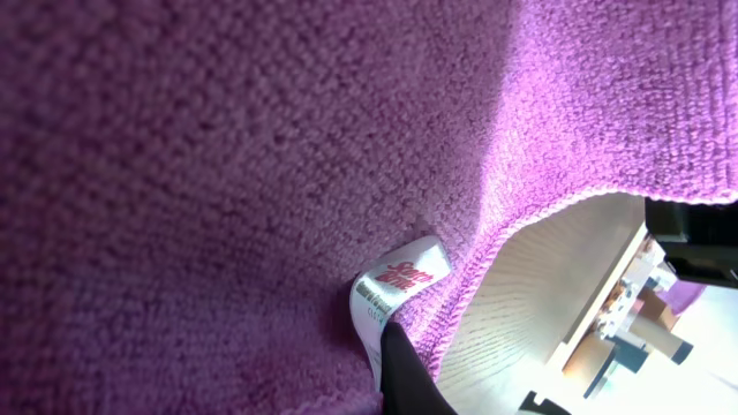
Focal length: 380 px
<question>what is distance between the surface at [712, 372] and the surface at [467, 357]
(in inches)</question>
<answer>~70.9 inches</answer>
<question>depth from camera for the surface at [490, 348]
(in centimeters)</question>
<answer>~23.7 centimeters</answer>
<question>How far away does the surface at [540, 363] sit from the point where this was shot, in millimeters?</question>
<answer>~560 millimeters</answer>
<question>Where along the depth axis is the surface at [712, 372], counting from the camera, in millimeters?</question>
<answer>~1400 millimeters</answer>
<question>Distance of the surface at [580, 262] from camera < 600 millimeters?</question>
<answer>Yes</answer>
